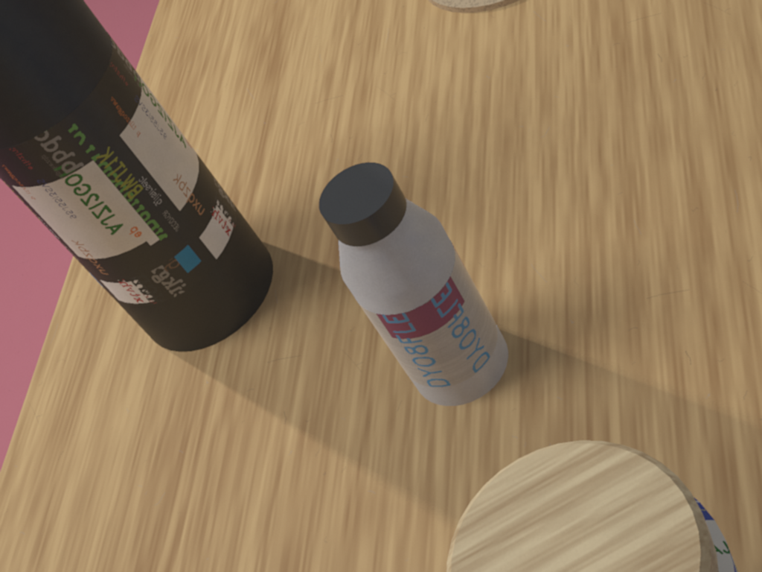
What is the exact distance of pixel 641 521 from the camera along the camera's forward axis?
0.895 ft

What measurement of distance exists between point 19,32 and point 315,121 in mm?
233

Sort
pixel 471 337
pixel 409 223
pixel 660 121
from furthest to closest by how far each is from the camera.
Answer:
pixel 660 121
pixel 471 337
pixel 409 223

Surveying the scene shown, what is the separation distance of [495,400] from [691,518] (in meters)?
0.205

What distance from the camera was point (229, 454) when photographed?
0.512 metres

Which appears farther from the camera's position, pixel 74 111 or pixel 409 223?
pixel 74 111

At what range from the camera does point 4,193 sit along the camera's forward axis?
2.273m

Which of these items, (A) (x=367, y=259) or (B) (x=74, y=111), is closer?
(A) (x=367, y=259)

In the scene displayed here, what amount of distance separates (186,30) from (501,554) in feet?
1.824

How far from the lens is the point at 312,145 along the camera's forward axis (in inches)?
24.66

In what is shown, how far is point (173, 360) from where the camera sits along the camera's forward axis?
56.4cm

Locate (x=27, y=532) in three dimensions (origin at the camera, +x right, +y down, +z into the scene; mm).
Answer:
(-168, 117, 532)

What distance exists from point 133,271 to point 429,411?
15.2 centimetres

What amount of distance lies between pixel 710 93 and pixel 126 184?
27.4 cm

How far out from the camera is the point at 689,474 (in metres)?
0.417

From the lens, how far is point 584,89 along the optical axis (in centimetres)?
56.7

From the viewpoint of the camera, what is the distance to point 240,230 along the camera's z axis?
55.0cm

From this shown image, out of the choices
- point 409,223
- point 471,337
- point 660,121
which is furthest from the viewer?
point 660,121

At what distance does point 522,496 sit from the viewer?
0.952ft

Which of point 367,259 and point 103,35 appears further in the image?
point 103,35

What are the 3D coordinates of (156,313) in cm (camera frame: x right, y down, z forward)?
(-10.8, 1.3, 54.0)

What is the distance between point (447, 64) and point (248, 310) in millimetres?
182

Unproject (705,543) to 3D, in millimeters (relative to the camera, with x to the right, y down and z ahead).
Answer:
(77, 61, 265)
